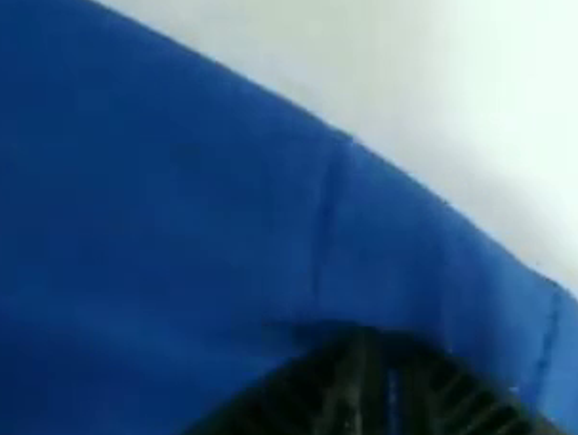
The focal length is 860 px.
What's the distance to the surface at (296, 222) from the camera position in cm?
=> 12.9 cm
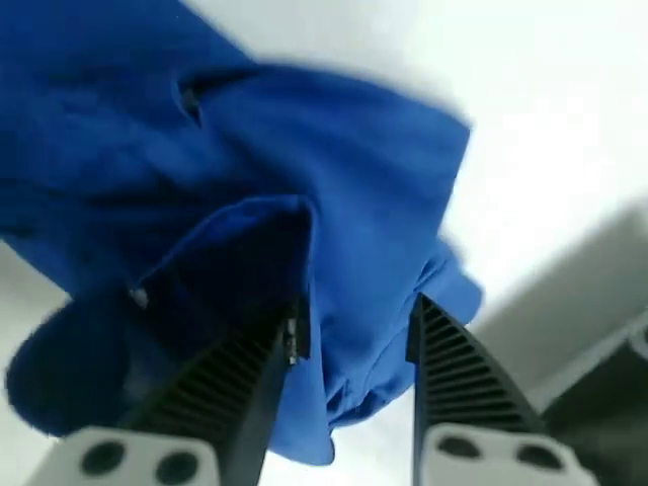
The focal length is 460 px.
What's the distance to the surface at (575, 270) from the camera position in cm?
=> 17.9 cm
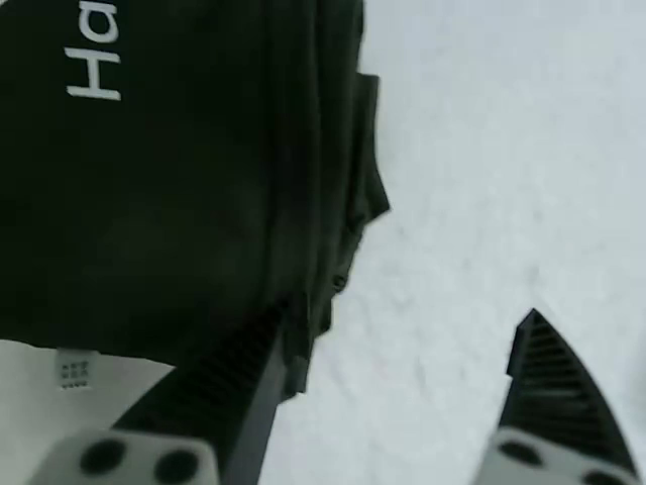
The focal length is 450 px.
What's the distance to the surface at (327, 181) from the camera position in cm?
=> 17.8 cm
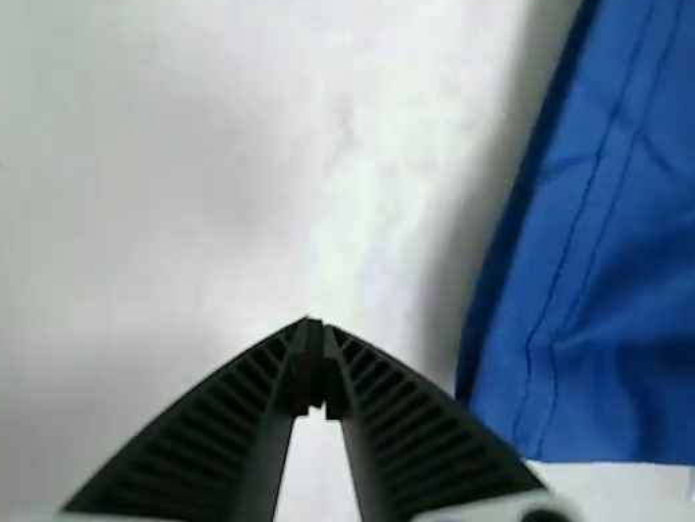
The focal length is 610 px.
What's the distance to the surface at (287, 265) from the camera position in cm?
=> 17.7 cm
